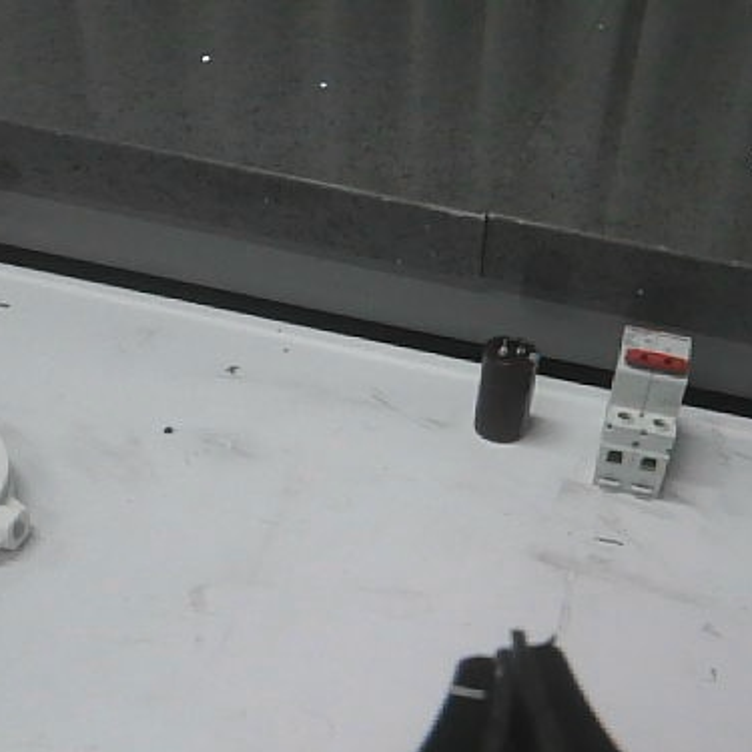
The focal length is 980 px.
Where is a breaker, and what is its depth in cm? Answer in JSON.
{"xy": [638, 430], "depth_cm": 48.8}
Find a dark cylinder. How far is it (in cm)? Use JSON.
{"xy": [510, 359], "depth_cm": 51.4}
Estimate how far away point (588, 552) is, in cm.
47.8
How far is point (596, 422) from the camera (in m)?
0.57
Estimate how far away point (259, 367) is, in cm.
57.1
